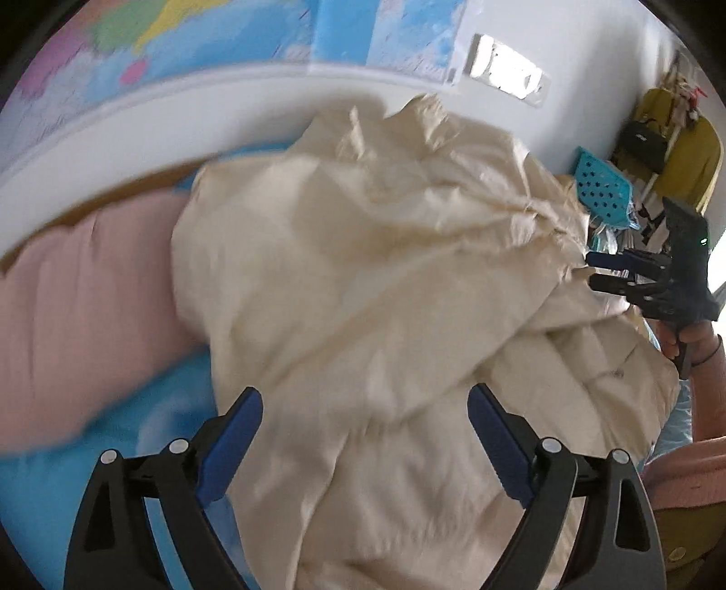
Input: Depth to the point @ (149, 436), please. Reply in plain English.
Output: It's 13.0 centimeters away.
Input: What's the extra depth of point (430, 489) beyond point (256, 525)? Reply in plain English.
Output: It's 2.5 centimeters deeper.
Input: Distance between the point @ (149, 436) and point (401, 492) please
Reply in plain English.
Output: About 16.3 centimeters, straight-line.
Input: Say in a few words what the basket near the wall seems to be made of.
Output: Perforated plastic, it seems
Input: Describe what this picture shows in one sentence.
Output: A wide-angle view from a gripper shows a crumpled cream garment spread over a blue surface beside something pink and cushion-like, with a colourful map on the wall and a hand holding another gripper device at the right.
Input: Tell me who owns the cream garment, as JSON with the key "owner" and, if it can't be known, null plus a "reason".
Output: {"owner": null, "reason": "The photo doesn't show who owns the garment."}
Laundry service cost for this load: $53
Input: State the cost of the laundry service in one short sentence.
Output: The laundry service costs $53.
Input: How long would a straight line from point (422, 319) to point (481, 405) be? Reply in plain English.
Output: 8.4 centimeters
